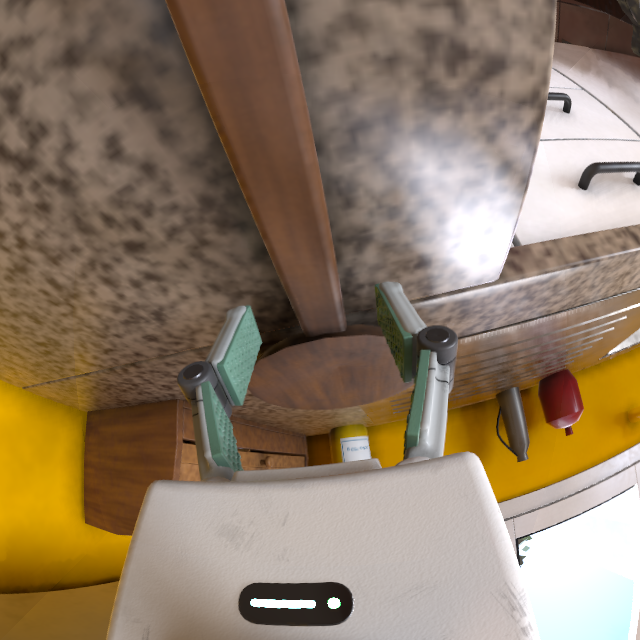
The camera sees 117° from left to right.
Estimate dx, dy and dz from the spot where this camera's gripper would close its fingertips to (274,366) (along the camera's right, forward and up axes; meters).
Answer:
(-0.031, 0.068, -0.032)

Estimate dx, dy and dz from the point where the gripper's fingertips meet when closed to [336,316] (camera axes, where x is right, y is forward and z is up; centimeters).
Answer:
(1.2, 1.9, 0.4)

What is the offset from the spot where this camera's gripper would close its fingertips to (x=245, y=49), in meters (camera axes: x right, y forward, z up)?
(-0.016, -0.103, 0.068)

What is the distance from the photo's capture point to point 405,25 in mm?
62

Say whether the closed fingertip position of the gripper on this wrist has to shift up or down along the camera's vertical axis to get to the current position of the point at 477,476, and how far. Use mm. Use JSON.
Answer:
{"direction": "down", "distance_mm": 29}

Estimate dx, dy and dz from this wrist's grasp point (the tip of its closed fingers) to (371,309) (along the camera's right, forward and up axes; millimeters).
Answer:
(39, 63, 9)

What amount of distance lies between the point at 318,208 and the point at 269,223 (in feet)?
0.06

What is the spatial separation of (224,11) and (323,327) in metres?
0.16

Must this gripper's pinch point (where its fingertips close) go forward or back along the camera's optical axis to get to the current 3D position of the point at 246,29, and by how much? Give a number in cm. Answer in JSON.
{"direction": "back", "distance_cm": 10.8}

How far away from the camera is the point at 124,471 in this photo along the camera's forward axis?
13.82 inches

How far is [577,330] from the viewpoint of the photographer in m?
0.32

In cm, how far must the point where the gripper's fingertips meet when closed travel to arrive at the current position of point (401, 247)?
6.1

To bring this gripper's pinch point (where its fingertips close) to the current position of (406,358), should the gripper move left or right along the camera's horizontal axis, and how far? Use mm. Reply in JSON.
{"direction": "right", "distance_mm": 36}

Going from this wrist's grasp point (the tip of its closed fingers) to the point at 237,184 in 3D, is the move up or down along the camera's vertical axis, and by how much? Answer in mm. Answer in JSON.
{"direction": "up", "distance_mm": 56}

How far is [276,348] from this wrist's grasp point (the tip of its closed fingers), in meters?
0.06

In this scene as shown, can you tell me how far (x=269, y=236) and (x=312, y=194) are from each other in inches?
1.00

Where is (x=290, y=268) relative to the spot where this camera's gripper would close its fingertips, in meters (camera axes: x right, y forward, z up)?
(-0.011, -0.023, 0.024)

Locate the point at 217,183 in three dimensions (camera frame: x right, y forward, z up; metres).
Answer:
(-0.041, 0.112, 0.054)

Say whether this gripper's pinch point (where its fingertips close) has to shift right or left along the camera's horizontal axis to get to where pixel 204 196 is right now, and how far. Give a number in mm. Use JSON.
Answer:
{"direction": "left", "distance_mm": 45}

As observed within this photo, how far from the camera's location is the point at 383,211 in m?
0.14
